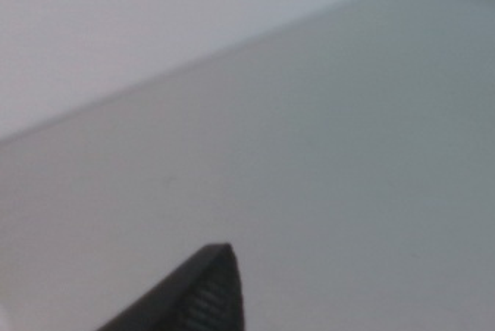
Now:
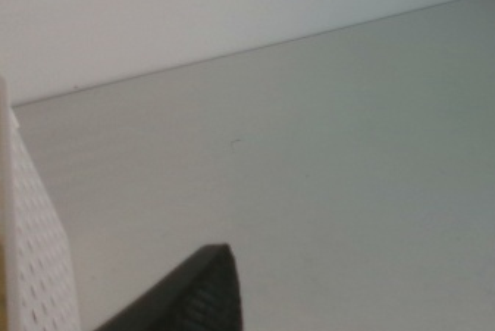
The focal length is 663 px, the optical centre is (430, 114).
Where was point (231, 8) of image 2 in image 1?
[141, 34]
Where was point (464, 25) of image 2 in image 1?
[396, 14]
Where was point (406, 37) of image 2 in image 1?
[336, 36]
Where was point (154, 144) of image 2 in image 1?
[79, 196]
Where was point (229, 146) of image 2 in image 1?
[160, 186]
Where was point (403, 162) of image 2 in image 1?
[346, 178]
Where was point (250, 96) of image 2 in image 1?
[176, 126]
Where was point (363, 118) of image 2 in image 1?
[299, 134]
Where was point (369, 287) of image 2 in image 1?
[324, 323]
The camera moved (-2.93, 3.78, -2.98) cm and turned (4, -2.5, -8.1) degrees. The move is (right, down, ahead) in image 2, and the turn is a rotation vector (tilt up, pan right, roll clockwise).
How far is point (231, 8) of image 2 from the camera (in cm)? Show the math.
In image 1: (141, 34)
Lens distortion: small
Corrected for the turn = (141, 34) rotated by (-4, 2.5, 8.1) degrees = (187, 45)
Disparity in x = 187 - 231 = -44 px
Pixels from centre = 187 - 430 = -243 px
Depth = (focal length * move right - pixels from centre * move ahead) / disparity = (663 * (-2.93) - (-243) * (-2.98)) / (-44) = (-1942.59 - 724.14) / (-44) = -2666.73 / (-44) = 60.6 cm
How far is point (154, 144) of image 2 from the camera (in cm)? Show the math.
In image 1: (79, 196)
Lens distortion: small
Corrected for the turn = (79, 196) rotated by (-4, 2.5, 8.1) degrees = (101, 193)
Disparity in x = 101 - 154 = -53 px
Pixels from centre = 101 - 430 = -329 px
Depth = (focal length * move right - pixels from centre * move ahead) / disparity = (663 * (-2.93) - (-329) * (-2.98)) / (-53) = (-1942.59 - 980.42) / (-53) = -2923.01 / (-53) = 55.2 cm
